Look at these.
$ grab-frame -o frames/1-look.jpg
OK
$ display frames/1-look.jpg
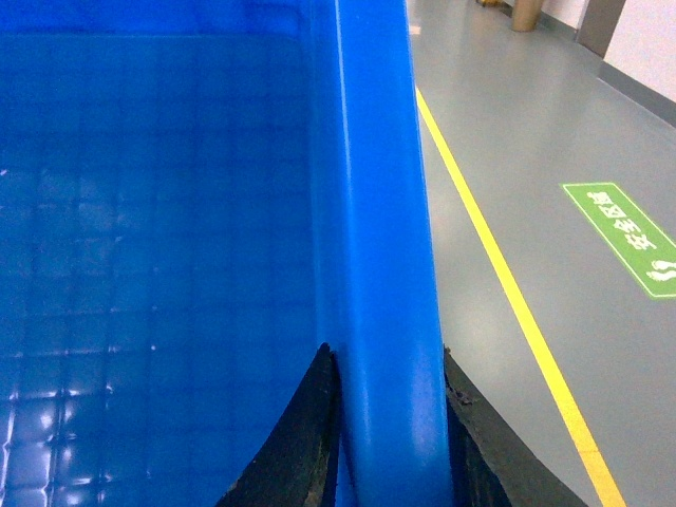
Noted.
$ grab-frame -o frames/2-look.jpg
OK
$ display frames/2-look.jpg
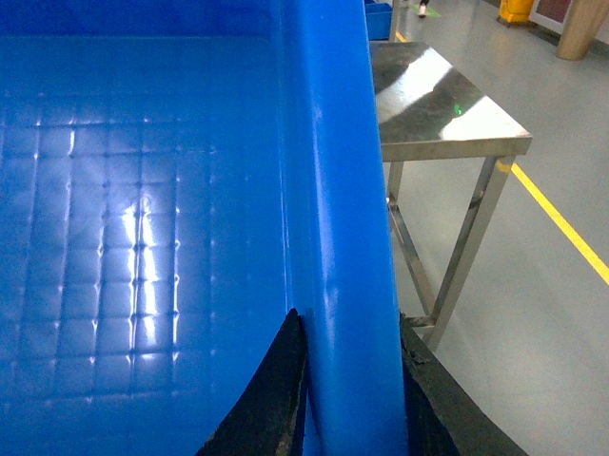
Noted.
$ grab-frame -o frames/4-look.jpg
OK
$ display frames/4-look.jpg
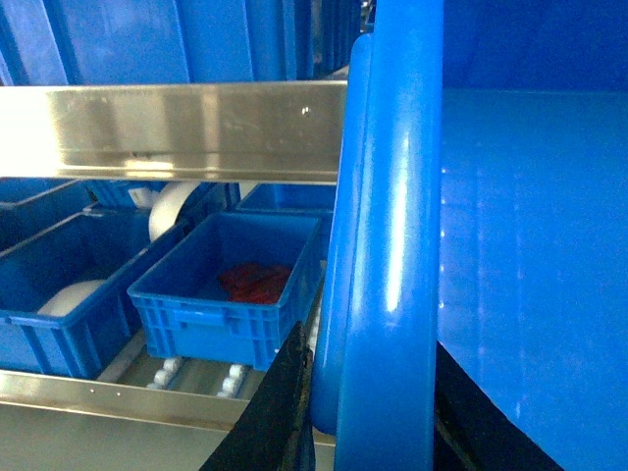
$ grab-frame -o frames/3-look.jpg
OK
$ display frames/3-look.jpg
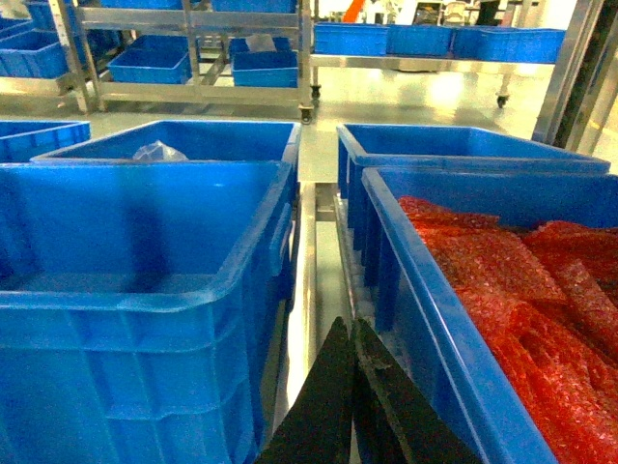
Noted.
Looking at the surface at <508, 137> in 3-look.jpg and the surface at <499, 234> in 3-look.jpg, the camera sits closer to the surface at <499, 234> in 3-look.jpg.
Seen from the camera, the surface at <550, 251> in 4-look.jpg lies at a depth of 23.2 cm.
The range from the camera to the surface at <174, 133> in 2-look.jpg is 24.3 cm.
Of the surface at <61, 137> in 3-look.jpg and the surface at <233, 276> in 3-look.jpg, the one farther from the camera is the surface at <61, 137> in 3-look.jpg.
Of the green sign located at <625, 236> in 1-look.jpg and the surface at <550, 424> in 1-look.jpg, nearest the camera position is the surface at <550, 424> in 1-look.jpg.
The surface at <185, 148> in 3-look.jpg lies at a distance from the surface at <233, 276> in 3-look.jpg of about 82.3 cm.
